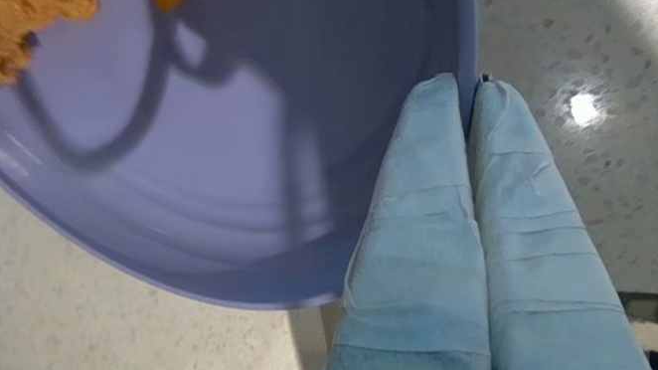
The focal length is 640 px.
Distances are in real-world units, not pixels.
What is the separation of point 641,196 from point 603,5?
7.0cm

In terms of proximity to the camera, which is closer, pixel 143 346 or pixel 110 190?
pixel 110 190

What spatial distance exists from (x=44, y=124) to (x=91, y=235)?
3.8cm

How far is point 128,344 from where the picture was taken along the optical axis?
1.044ft

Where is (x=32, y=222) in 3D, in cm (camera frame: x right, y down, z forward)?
(-11.9, 1.4, 27.4)

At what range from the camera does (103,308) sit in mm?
303

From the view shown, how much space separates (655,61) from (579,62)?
0.070 feet

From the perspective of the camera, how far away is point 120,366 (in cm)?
33.2

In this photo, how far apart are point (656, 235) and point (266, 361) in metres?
0.18

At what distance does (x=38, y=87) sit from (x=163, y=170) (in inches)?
1.78

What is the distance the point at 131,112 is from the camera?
20.7 cm

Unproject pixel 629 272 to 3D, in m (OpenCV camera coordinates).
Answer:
(0.109, 0.032, 0.225)

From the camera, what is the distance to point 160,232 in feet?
0.71

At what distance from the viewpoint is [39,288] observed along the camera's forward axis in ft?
1.00

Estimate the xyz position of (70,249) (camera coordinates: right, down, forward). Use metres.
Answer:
(-0.106, 0.025, 0.278)

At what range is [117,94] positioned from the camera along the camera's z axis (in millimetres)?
205

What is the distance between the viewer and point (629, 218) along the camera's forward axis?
210 mm

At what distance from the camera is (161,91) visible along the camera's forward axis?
201mm

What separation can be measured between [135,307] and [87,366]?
66 mm
